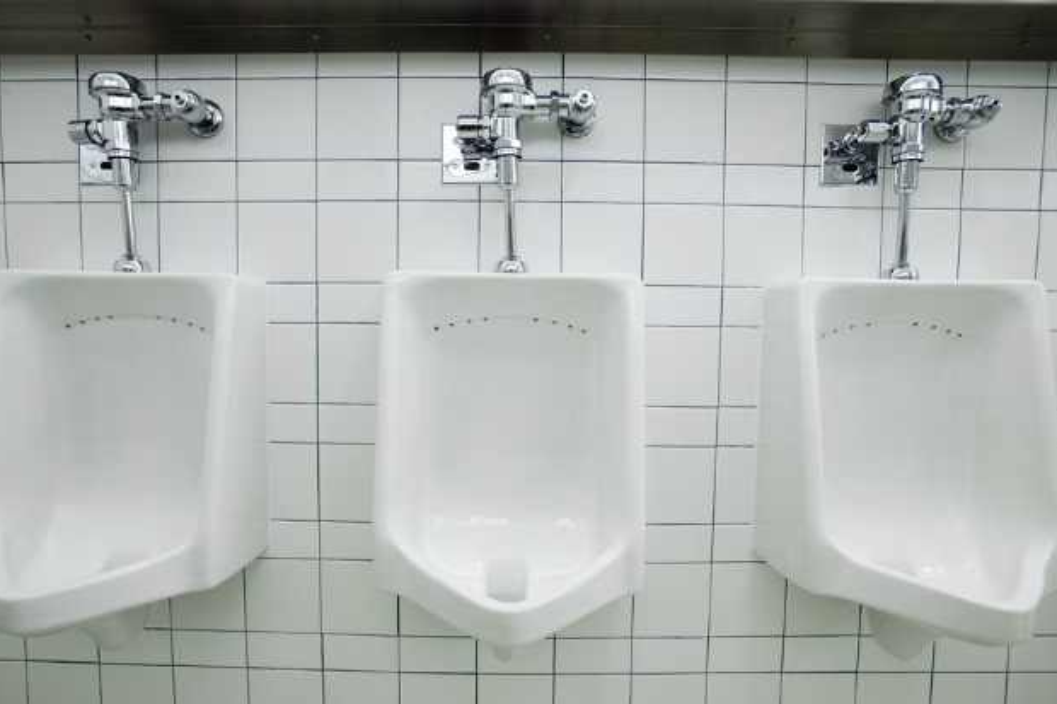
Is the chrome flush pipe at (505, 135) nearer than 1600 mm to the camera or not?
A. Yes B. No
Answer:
A
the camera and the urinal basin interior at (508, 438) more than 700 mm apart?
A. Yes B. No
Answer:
A
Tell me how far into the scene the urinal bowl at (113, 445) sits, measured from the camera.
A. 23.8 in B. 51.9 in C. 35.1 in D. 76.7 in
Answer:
B
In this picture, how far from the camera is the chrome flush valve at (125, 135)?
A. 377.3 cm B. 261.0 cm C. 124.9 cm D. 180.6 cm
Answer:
C
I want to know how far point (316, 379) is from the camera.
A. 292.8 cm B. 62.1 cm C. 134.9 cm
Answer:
C
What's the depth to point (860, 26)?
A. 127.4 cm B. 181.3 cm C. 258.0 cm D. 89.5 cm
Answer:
A
